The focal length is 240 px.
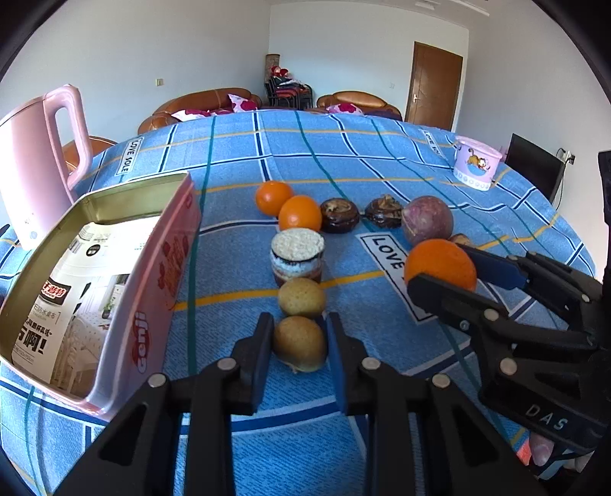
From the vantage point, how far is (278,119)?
1.203 feet

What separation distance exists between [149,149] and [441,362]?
1.521 feet

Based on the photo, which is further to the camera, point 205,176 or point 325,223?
point 205,176

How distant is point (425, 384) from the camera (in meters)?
0.066

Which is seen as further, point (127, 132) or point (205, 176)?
point (127, 132)

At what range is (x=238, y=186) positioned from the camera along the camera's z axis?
25.5 centimetres

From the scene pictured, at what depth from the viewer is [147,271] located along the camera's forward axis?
0.350 feet

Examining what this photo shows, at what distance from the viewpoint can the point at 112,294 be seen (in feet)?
0.445

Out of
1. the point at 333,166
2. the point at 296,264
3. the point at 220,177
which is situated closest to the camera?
the point at 296,264

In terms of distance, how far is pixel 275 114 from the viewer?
374mm

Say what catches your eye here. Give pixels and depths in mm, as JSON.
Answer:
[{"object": "brown fruit", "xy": [299, 343], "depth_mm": 101}]

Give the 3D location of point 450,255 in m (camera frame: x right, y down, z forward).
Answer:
(0.082, -0.003, 0.108)

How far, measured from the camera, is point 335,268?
167 mm

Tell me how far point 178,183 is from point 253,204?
7.8 cm

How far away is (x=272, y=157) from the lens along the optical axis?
0.309 meters

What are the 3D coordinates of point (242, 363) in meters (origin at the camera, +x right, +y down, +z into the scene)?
(-0.021, 0.038, 0.080)

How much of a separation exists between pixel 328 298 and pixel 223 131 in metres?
0.344

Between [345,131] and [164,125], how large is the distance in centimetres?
218.6
